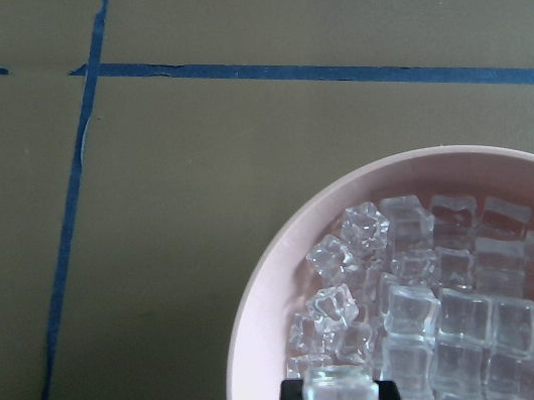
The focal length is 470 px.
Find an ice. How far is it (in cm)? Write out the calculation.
Location: (454, 264)
Opposite edges: (452, 288), (455, 249)
Apparent size = √((455 - 452)² + (288 - 249)²) = 39 px
True size ≈ 1.9 cm
Distance from the camera = focal length · true size / apparent size = 470 · 1.9 / 39 = 22.9 cm
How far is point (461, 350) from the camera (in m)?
0.22
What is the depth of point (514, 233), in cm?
23.7
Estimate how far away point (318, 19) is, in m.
0.33
